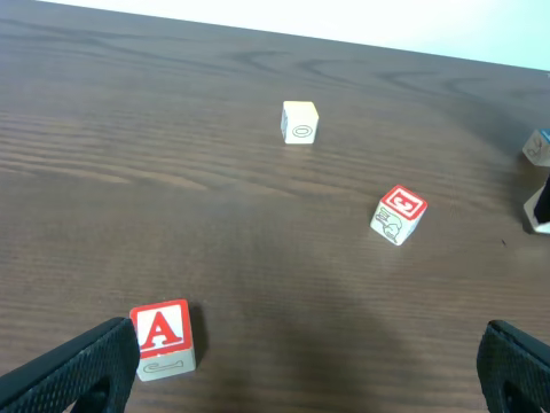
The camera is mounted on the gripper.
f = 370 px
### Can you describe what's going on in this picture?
Several small, pale blocks with printed letters and pictures are scattered across a dark, wood-grained surface. Two dark gripper fingers reach in from the lower corners, and a bright, pale area shows beyond the far edge of the surface.

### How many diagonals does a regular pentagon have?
A regular pentagon has five diagonals.

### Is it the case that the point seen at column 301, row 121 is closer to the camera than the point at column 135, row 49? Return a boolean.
true

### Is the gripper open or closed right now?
Open

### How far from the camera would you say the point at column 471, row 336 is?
about 24.3 centimeters

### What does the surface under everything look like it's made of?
Dark-stained wood

